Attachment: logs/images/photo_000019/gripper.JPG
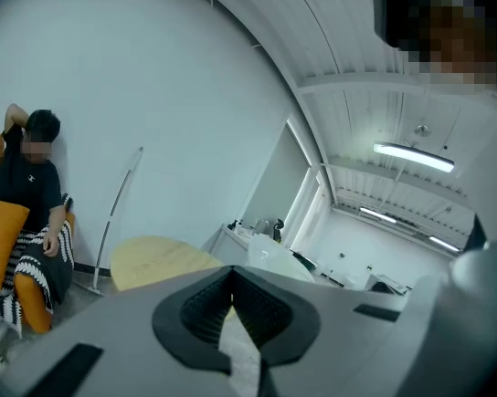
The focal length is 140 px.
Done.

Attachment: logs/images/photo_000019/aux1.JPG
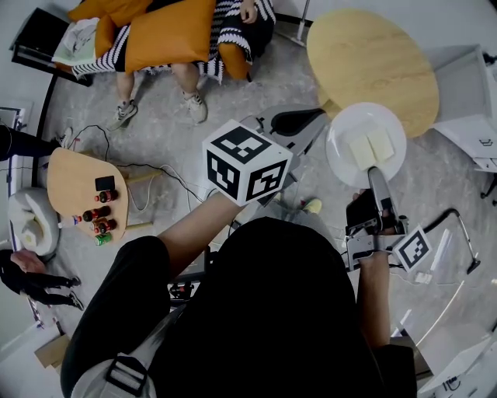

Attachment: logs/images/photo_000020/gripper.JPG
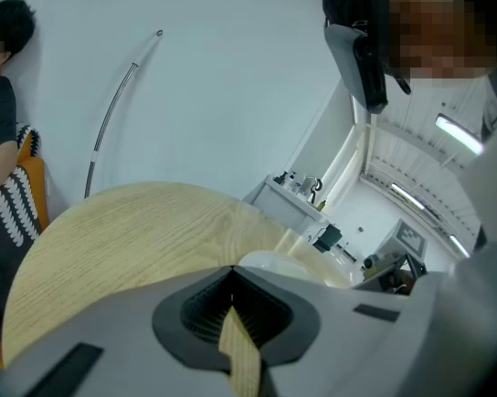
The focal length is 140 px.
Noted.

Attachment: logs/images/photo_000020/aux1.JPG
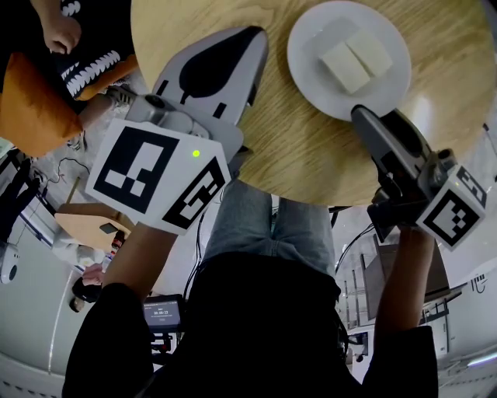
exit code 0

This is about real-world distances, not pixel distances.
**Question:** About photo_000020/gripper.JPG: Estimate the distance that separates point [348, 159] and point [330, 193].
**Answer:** ~0.83m

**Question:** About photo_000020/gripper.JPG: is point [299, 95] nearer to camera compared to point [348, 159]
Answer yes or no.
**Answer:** Yes

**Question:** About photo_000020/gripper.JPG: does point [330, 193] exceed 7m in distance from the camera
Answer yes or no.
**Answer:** No

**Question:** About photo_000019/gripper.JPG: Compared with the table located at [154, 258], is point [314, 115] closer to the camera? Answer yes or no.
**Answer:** No

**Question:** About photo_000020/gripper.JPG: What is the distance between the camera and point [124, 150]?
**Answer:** I'd estimate 0.41m.

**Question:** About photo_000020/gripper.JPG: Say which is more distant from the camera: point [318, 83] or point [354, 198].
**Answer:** I think point [354, 198].

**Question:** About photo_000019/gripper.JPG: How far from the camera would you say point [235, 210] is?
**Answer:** Estimated at 1.46m.

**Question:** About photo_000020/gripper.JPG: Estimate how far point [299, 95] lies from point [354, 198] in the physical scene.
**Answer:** Roughly 4.73m in a straight line.

